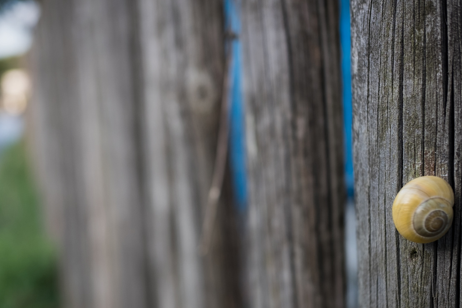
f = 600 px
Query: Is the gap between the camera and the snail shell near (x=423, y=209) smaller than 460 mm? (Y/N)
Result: Y
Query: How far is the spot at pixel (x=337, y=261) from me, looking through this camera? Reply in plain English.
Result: Roughly 249 mm.
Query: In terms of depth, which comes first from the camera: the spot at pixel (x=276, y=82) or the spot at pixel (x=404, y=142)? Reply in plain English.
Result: the spot at pixel (x=404, y=142)
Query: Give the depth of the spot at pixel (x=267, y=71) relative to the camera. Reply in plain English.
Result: 241 mm or so.
